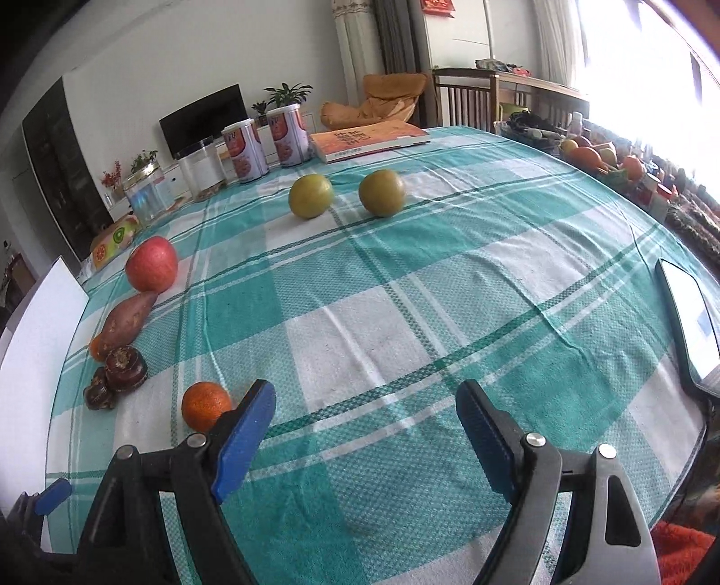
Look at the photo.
Query: For this image, determine the depth of the checked tablecloth seen at x=404, y=315. [mm]
Result: 184 millimeters.
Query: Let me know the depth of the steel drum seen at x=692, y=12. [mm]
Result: Not in this picture.
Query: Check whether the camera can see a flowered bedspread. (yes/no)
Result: No.
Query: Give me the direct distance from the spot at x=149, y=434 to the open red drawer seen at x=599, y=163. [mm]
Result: Not found.
Query: camera to the spot at x=159, y=175 distance pls
[mm]
Result: 379 millimeters.
Query: Let me know the depth of the orange seen at x=206, y=405. [mm]
Result: 129 millimeters.
